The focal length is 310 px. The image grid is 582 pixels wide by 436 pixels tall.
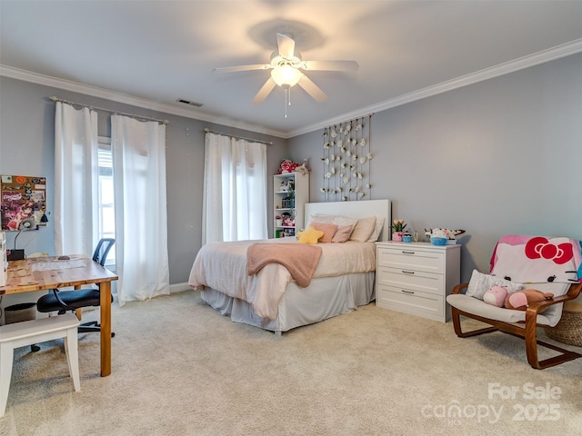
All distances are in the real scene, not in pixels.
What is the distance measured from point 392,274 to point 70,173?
12.7 feet

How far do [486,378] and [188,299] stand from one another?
10.9 ft

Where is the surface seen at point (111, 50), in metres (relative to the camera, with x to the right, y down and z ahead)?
(-1.66, -1.55, 2.83)

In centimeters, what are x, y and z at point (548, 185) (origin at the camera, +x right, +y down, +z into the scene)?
(244, -31, 291)

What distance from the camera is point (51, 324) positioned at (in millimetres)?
1877

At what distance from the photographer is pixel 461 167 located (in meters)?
3.52

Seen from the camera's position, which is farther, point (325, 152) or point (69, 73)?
point (325, 152)

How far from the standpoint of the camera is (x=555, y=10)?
2.25 m

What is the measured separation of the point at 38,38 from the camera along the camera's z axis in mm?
2641

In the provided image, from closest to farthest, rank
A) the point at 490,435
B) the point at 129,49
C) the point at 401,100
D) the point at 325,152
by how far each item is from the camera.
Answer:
1. the point at 490,435
2. the point at 129,49
3. the point at 401,100
4. the point at 325,152

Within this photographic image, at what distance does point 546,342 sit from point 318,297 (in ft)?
6.58

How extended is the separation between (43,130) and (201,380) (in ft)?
10.8

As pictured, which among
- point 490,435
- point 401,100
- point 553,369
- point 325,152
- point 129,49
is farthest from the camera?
point 325,152

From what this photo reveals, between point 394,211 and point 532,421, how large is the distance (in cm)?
279

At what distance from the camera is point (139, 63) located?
10.1ft

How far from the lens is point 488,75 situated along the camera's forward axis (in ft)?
10.7

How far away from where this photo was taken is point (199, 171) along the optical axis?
470cm

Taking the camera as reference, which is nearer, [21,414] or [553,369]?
[21,414]

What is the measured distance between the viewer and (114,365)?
2.26 metres

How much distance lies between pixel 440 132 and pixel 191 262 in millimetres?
3836

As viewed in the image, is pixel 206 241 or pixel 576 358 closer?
pixel 576 358

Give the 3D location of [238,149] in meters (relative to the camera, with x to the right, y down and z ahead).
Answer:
(-0.86, -1.12, 5.03)

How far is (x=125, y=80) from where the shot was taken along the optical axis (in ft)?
11.5
